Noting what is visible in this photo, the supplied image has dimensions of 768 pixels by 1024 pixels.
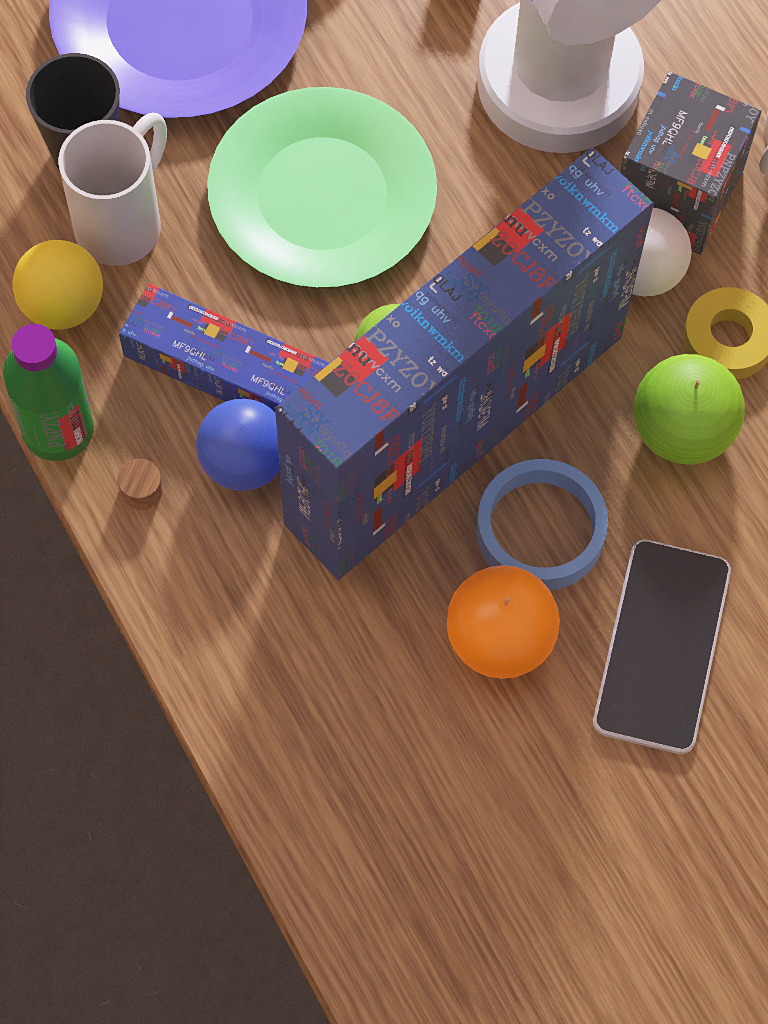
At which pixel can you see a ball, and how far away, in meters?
[239,445], 1.632 meters

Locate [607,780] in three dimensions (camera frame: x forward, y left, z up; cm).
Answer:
(160.9, -15.6, -18.8)

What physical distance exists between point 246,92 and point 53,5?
17.3cm

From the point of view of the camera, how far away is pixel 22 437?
170.2 cm

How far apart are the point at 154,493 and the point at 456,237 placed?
315mm

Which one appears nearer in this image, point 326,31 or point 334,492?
point 334,492

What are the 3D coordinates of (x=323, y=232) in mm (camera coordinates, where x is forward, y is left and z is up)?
(1765, 46, 215)

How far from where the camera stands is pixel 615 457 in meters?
1.702

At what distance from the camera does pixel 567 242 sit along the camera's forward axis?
60.49 inches

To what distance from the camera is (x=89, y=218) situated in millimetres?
1694

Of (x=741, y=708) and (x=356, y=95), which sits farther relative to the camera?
(x=356, y=95)

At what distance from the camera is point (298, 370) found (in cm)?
168.2

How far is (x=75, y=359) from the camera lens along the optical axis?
1614mm

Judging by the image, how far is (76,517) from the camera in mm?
1678

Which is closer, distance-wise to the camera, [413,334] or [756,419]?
[413,334]

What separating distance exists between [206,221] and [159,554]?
0.276 m

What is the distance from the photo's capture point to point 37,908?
88.22 inches

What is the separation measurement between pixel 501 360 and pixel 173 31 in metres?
0.463
